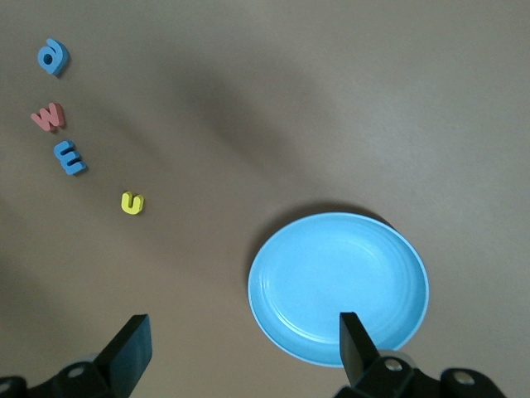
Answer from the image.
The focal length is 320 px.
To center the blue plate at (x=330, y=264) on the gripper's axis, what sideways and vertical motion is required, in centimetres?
Move the gripper 8.5 centimetres right and 3.8 centimetres down.
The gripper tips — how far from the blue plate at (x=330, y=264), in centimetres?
About 22.0 centimetres straight-line.
